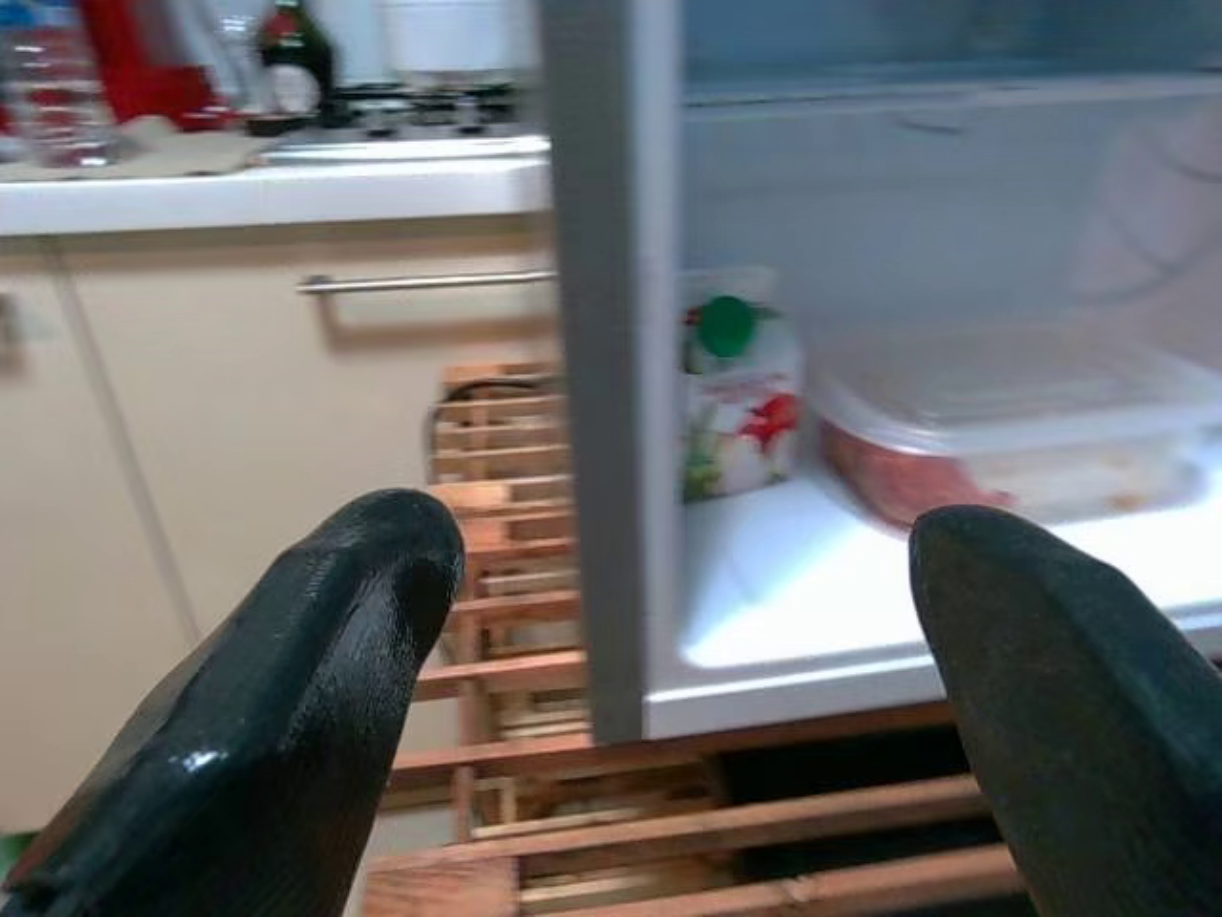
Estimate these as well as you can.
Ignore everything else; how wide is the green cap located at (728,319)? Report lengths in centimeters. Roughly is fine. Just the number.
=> 3
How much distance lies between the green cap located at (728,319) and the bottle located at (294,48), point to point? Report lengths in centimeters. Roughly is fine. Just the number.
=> 82
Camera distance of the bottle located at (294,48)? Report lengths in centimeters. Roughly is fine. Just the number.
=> 92
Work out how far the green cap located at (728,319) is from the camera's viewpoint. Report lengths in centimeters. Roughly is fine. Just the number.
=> 36
